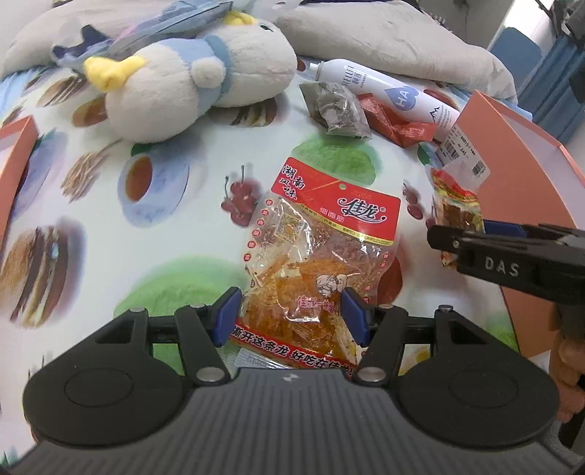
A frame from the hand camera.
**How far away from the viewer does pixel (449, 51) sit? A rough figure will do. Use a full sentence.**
In this image, the depth of pixel (449, 51) is roughly 0.46 m.

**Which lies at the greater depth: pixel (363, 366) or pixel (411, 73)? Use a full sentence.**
Given pixel (363, 366) and pixel (411, 73), the farther one from the lens is pixel (411, 73).

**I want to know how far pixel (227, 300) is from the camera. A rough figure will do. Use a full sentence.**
The camera sees pixel (227, 300) at a depth of 0.12 m.

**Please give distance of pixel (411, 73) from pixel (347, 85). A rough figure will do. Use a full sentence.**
distance from pixel (411, 73) to pixel (347, 85) is roughly 0.24 m

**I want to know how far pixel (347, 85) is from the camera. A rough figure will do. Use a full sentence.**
The scene depth at pixel (347, 85) is 0.32 m.

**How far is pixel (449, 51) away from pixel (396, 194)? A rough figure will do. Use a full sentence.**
From pixel (449, 51) to pixel (396, 194) it is 0.49 m.

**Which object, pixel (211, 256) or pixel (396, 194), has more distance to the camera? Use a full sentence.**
From the camera's viewpoint, the farther of pixel (211, 256) and pixel (396, 194) is pixel (396, 194).

